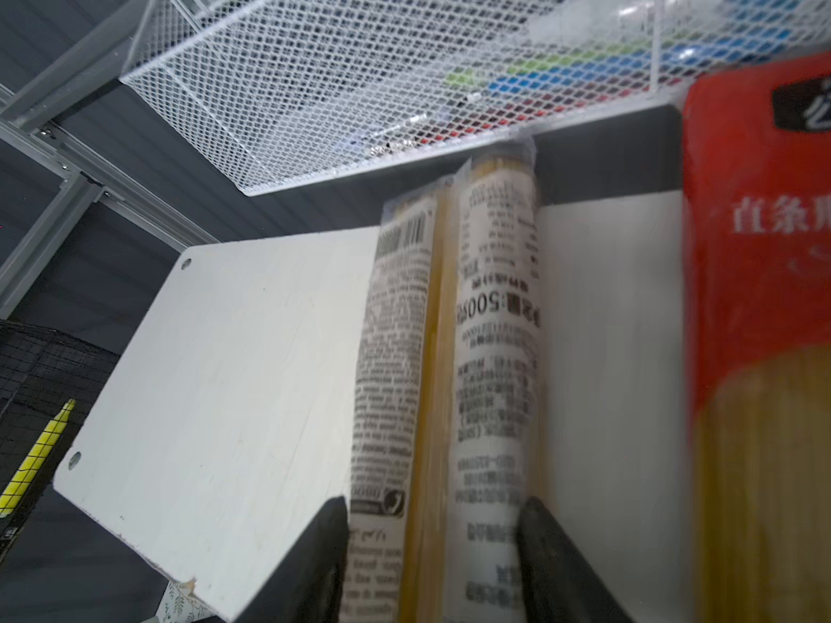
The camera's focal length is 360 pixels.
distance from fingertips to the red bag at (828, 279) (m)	0.116
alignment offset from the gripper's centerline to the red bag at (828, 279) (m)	right: 0.101 and up: 0.054
